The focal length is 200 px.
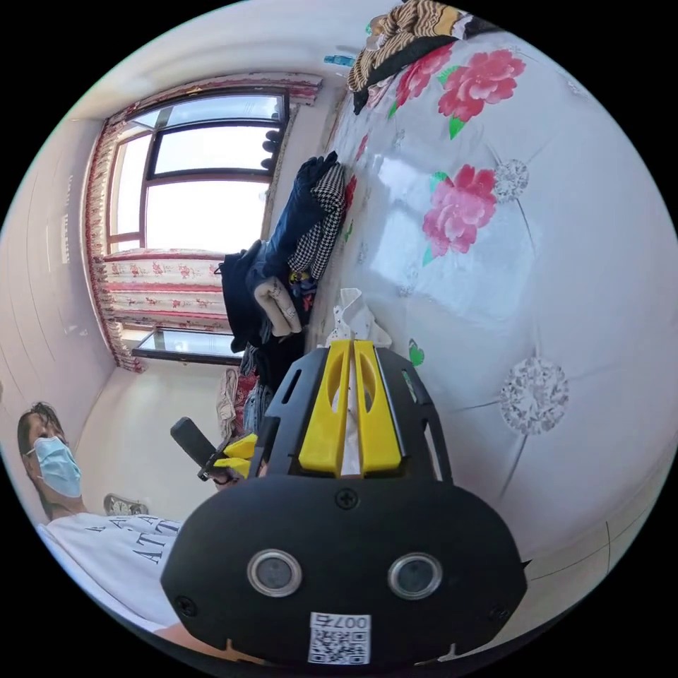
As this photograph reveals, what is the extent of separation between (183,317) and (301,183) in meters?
2.011

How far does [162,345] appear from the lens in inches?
70.98

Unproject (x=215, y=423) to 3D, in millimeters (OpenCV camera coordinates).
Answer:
(-1242, 759, 1672)

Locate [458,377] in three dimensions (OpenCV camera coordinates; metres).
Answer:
(0.083, 0.022, 0.127)

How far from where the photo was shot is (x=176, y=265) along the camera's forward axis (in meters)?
1.404

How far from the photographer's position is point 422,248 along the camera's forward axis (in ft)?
0.557

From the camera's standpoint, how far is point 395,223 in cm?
21.8

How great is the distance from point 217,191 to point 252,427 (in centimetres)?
203.8

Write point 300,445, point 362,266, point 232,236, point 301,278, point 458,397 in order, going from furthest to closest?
point 232,236 > point 301,278 > point 362,266 > point 458,397 > point 300,445

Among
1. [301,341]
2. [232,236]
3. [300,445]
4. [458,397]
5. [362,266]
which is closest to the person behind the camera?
[300,445]

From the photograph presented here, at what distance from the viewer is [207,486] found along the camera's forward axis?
1.209 metres

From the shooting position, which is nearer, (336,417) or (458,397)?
(336,417)

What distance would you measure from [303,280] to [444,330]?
64.6 cm

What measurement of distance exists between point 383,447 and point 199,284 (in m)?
2.143

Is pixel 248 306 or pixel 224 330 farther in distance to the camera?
pixel 224 330

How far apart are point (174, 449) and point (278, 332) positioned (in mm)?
1733

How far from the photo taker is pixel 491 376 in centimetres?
10.0

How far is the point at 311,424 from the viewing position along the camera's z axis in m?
0.073

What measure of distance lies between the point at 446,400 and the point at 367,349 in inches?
3.08

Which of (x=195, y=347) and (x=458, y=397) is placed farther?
(x=195, y=347)

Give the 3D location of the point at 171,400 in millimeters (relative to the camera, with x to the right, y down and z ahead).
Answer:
(-1856, 592, 1683)

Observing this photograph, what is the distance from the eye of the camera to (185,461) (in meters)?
1.302

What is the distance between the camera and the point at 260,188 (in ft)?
4.667
